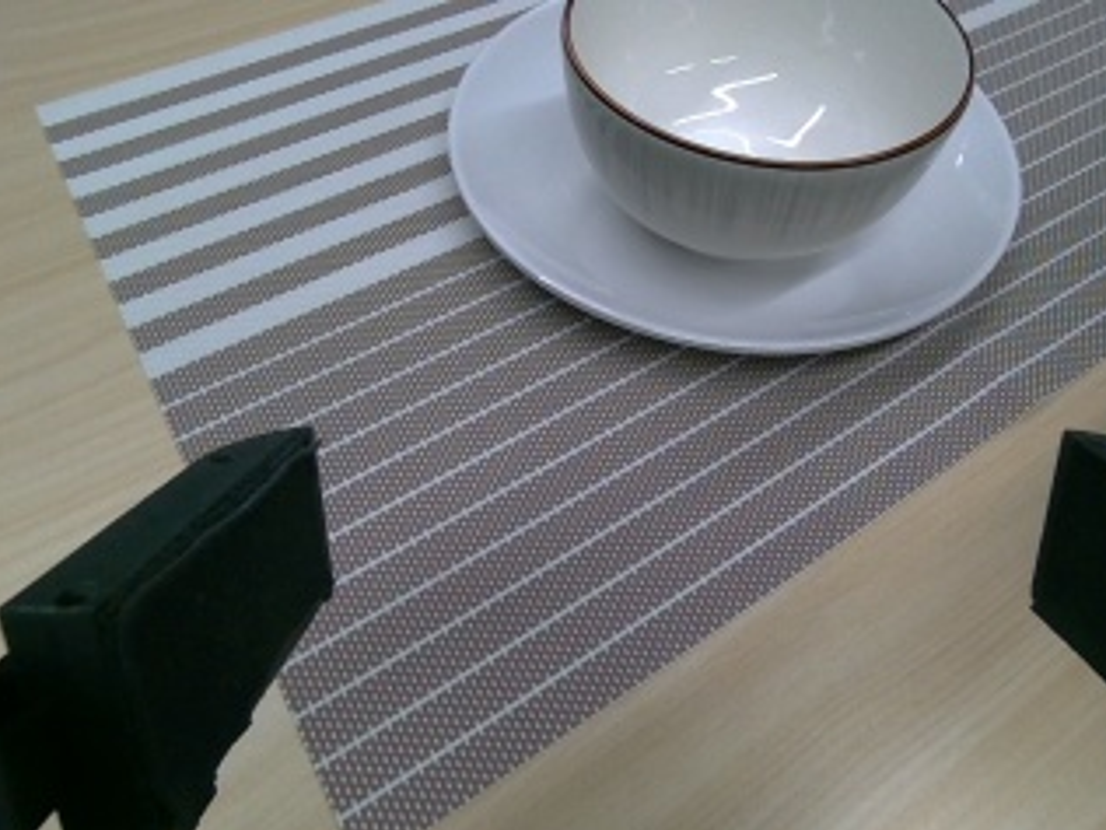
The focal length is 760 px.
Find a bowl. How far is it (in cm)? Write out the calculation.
Location: (740, 159)
Endpoints: (579, 129), (950, 129)
Size in the image = 950 - 579 = 371 px
Physical size ~ 9.8 cm
Depth = focal length * physical size / size in the image = 760 * 9.8 / 371 = 20.1 cm
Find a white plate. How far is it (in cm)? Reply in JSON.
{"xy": [831, 302], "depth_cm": 24.4}
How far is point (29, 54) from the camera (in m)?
0.308
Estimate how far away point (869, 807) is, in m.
0.175
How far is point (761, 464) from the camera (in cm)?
22.1
